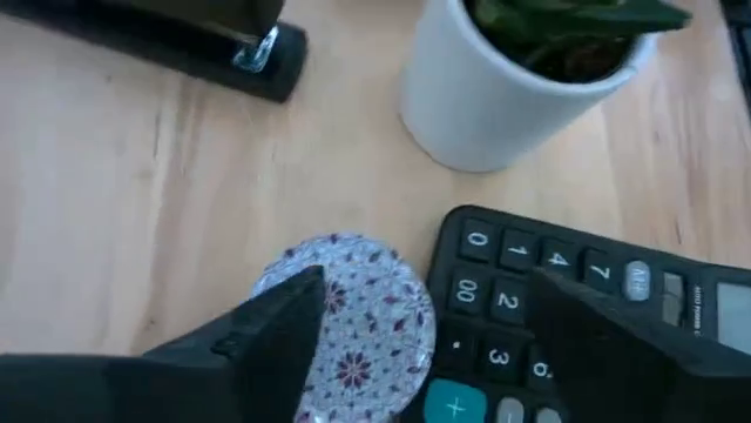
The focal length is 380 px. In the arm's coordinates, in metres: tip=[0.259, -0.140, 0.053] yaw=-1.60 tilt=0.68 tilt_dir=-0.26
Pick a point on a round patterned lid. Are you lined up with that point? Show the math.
Round patterned lid: at (346, 323)
Where the gripper would land, going straight down: (395, 291)
Gap right in the image ≈ -0.017 m
Gap up in the image ≈ -0.011 m
Image right, in the arm's axes = (cos(yaw), sin(yaw)) = (cos(-1.60), sin(-1.60)) = (-0.029, -1.000)
Image up, in the arm's axes = (-sin(yaw), cos(yaw)) = (1.000, -0.029)
Move = gap right * image right + gap up * image up = -0.017 * (-0.029, -1.000) + (-0.011) * (1.000, -0.029) = (-0.011, 0.017) m
Target = tip + move = (0.259, -0.140) + (-0.011, 0.017) = (0.248, -0.123) m
Length of the move = sqrt((-0.011)^2 + 0.017^2) = 0.02025 m
Lined up (within 0.02 m)? 0.02025 >= 0.02, so no
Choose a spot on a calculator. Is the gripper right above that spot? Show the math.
Calculator: at (507, 302)
Where the gripper would land, going straight down: (395, 291)
Gap right in the image ≈ 0.047 m
Gap up in the image ≈ -0.003 m
Image right, in the arm's axes = (cos(yaw), sin(yaw)) = (cos(-1.60), sin(-1.60)) = (-0.029, -1.000)
Image up, in the arm's axes = (-sin(yaw), cos(yaw)) = (1.000, -0.029)
Move = gap right * image right + gap up * image up = 0.047 * (-0.029, -1.000) + (-0.003) * (1.000, -0.029) = (-0.004, -0.047) m
Target = tip + move = (0.259, -0.140) + (-0.004, -0.047) = (0.255, -0.187) m
Length of the move = sqrt((-0.004)^2 + (-0.047)^2) = 0.047 m
Lined up (within 0.02 m)? 0.047 >= 0.02, so no
